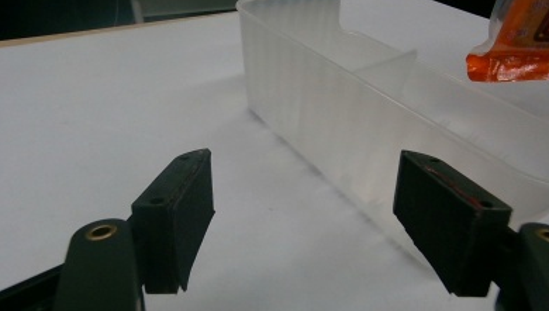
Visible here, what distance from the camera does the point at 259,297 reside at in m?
0.166

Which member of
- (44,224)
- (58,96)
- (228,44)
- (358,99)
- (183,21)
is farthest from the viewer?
(183,21)

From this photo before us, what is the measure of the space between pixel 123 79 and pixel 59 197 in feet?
0.507

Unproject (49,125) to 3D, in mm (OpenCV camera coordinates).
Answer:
(-189, -25, 255)

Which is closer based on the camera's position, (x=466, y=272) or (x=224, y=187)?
(x=466, y=272)

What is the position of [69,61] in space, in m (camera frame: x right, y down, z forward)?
(-0.226, -0.104, 0.334)

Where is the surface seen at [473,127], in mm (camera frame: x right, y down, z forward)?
(164, -23, 250)

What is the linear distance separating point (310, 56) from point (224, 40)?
0.254 meters

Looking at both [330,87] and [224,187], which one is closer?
[330,87]

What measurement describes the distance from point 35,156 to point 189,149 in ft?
0.370

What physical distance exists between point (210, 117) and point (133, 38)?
0.653 ft

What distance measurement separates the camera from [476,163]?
0.127 meters

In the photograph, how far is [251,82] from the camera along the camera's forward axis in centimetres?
26.0

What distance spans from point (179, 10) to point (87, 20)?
451 mm

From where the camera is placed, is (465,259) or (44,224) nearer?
(465,259)

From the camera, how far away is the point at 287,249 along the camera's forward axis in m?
0.188

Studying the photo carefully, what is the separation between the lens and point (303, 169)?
23.9 cm

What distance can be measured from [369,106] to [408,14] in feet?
1.545

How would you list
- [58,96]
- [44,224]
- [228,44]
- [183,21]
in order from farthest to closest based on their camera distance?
[183,21], [228,44], [58,96], [44,224]

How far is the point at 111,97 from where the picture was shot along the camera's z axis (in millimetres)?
290

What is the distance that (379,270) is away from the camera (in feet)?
0.598

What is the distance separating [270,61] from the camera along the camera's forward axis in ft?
0.729

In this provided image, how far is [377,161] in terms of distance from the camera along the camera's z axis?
0.175 metres
